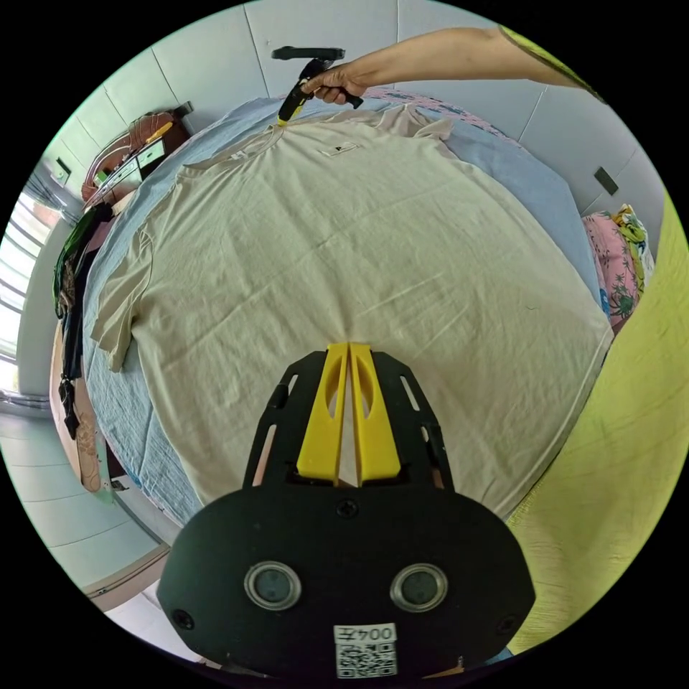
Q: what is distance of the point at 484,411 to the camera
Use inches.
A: It's roughly 8.0in from the lens.
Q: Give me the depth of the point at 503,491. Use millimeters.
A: Approximately 182mm.
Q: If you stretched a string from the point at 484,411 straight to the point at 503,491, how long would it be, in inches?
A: About 5.0in.
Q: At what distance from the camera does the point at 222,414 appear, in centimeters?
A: It's roughly 21.3cm from the lens.
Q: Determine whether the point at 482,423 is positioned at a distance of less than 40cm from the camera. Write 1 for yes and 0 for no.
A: 1
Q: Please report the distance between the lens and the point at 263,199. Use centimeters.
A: The depth is 27.5cm.
